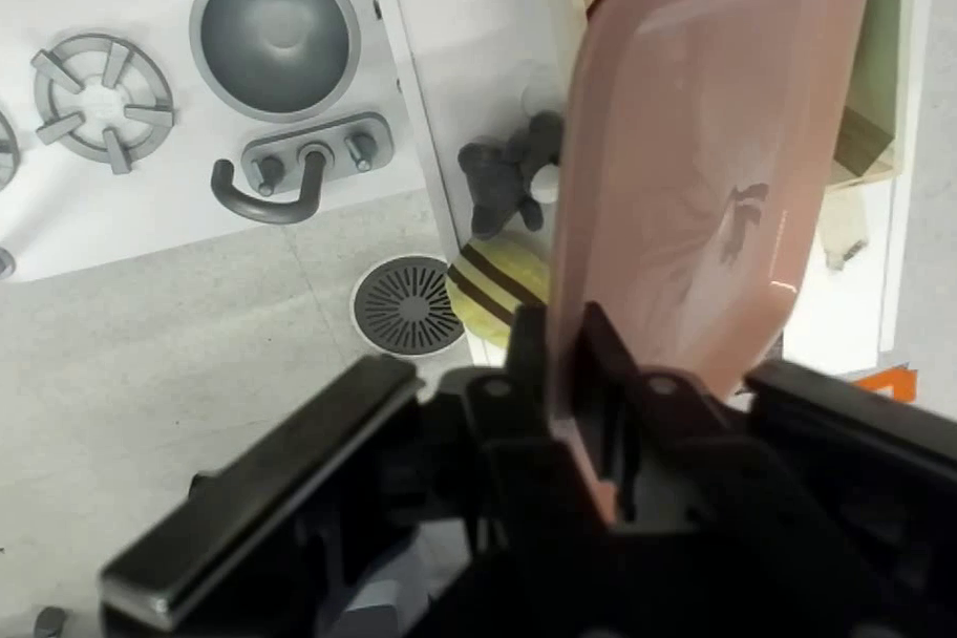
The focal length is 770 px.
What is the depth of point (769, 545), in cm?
8.7
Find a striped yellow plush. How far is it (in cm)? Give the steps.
Position in the image: (495, 273)
Edges: (462, 322), (526, 249)
Span in pixels = sqrt((526 - 462)**2 + (322 - 249)**2) = 97 px
True span ~ 5.1 cm
Depth = focal length * true span / span in pixels = 770 * 5.1 / 97 = 40.5 cm
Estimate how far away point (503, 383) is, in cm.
13.2
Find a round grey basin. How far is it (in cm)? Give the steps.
Position in the image: (272, 13)
Edges: (191, 37), (358, 37)
Span in pixels = 358 - 191 = 167 px
True span ~ 15.9 cm
Depth = focal length * true span / span in pixels = 770 * 15.9 / 167 = 73.3 cm
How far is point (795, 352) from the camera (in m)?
0.482
